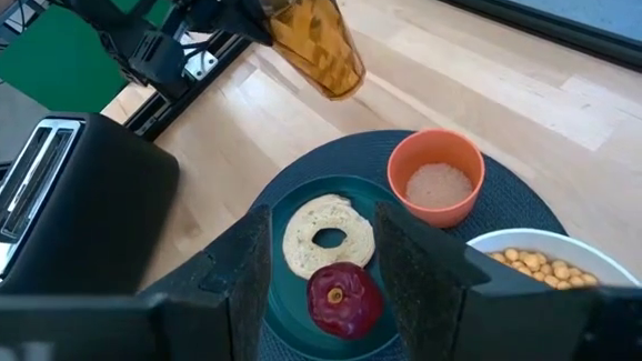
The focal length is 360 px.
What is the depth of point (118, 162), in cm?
47.1
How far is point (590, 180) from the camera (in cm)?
35.0
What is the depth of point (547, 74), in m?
0.411
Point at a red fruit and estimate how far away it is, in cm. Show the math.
Position in the image: (344, 294)
Endpoints: (316, 272), (371, 328)
Span in the image = sqrt((371 - 316)**2 + (328 - 272)**2) = 78 px
True span ~ 6.8 cm
Distance from the camera = focal length * true span / span in the image = 360 * 6.8 / 78 = 31.4 cm
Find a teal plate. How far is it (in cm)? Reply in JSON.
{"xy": [288, 320], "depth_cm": 39.7}
